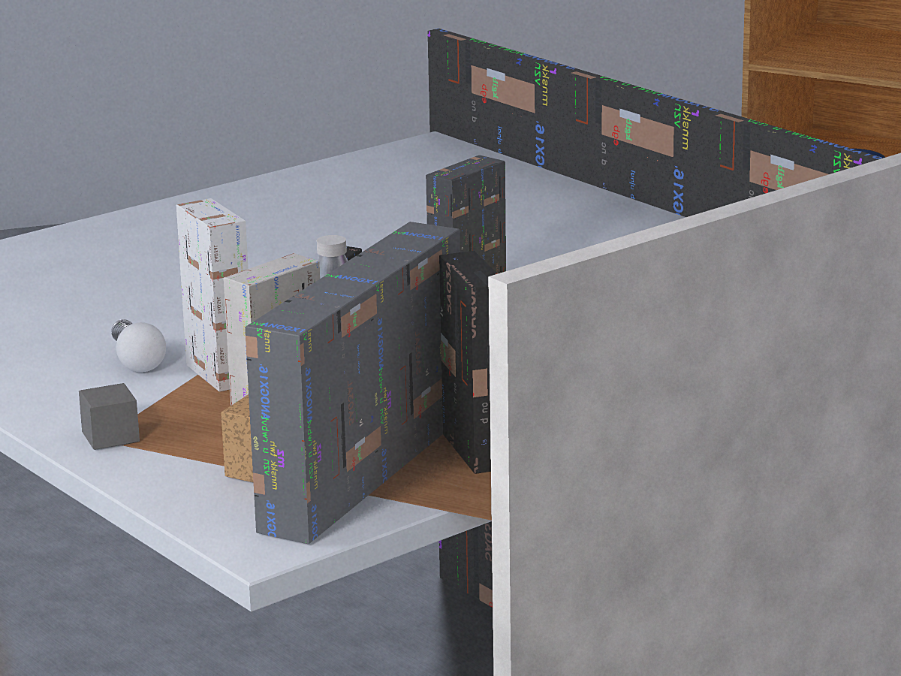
From this vantage point, how far off is the box @ 346,382 in feet?
7.0 ft.

What is the Euclidean distance between the box @ 346,382 and the cube @ 109,416 in feet?
1.0 ft.

depth of the point at 242,415
Answer in feet.
7.2 ft.

